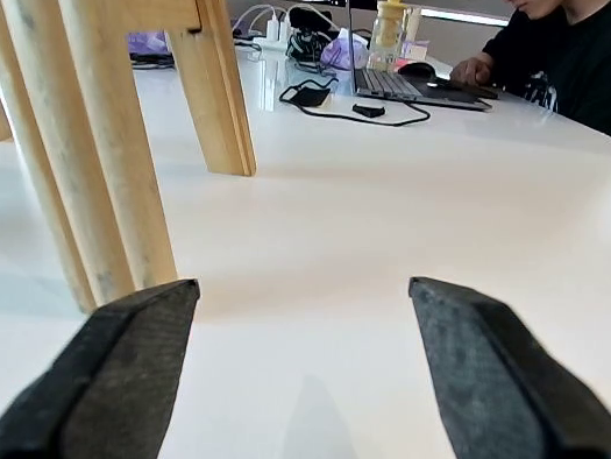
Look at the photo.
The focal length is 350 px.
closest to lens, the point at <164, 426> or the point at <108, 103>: point at <164, 426>
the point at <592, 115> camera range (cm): 66
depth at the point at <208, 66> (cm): 25
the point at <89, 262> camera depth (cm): 13
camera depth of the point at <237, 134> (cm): 27
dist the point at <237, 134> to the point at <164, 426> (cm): 22
